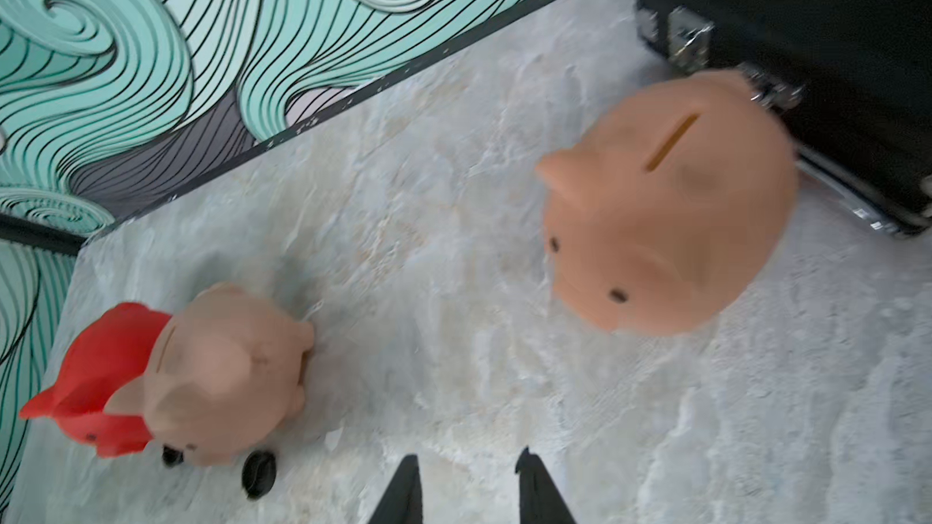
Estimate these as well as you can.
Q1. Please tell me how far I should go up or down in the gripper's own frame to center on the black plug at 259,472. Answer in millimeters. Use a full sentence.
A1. The gripper's vertical error to the black plug at 259,472, expressed in its own frame, is 212 mm down.

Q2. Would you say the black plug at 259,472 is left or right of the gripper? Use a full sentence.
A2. To line up with the black plug at 259,472, the gripper must shift left.

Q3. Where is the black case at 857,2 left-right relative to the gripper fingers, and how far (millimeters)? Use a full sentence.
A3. The left/right gap between the gripper fingers and the black case at 857,2 measures 187 mm to the right.

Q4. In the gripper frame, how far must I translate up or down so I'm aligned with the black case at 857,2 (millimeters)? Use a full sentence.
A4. The up/down move of the end effector in its own frame that lines it up with the black case at 857,2 is 106 mm up.

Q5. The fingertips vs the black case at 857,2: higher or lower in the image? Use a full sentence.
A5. The fingertips are lower in the image.

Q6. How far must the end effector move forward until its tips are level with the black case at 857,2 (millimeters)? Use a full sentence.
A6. Ignoring sideways offset, the black case at 857,2 is ahead of the fingertips along the gripper's pointing direction by 154 mm.

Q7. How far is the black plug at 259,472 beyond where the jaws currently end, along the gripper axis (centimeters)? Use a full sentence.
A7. Measured along the approach axis, the fingertips are short of the black plug at 259,472 by 15.3 cm.

